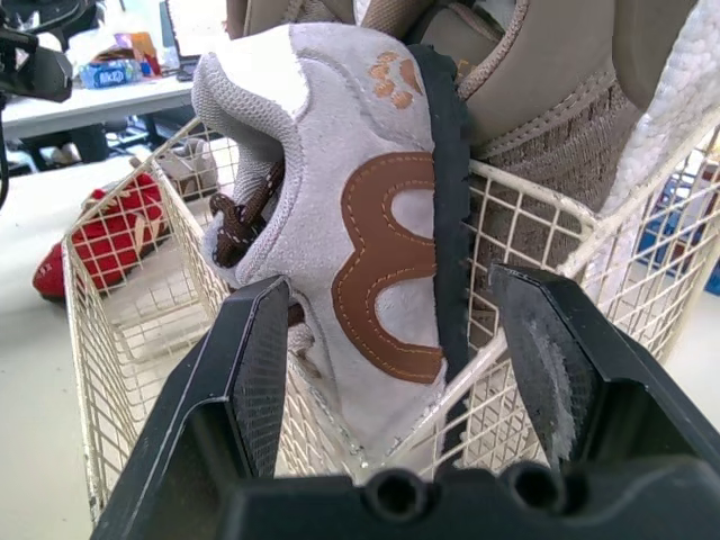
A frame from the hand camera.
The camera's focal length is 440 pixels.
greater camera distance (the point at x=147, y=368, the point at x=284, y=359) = point at x=147, y=368
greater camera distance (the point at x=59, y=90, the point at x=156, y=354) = point at x=156, y=354
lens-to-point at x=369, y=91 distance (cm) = 12.0
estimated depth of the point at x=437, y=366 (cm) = 13.4
